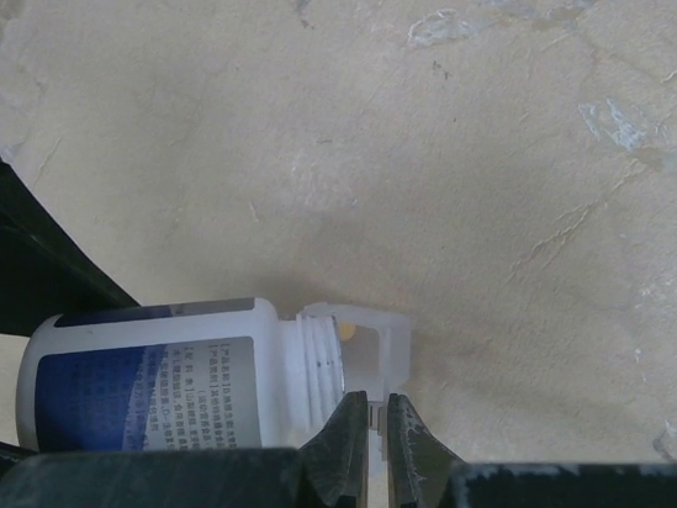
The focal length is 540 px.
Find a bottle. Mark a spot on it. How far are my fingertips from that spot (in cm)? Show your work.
Where the fingertips would meet: pixel (379, 393), depth ≈ 14.6 cm
Bottle: pixel (188, 376), depth ≈ 14.2 cm
Forward = object depth - fingertip depth = 14.2 - 14.6 = -0.4 cm
Right of the fingertips ≈ -5.1 cm
Down from the fingertips ≈ -0.5 cm
Distance = sqrt(forward^2 + right^2 + down^2) = sqrt((-0.4)^2 + (-5.1)^2 + (-0.5)^2) = 5.1 cm
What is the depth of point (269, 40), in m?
0.236
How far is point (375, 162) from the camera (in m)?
0.220
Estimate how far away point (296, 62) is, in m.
0.232
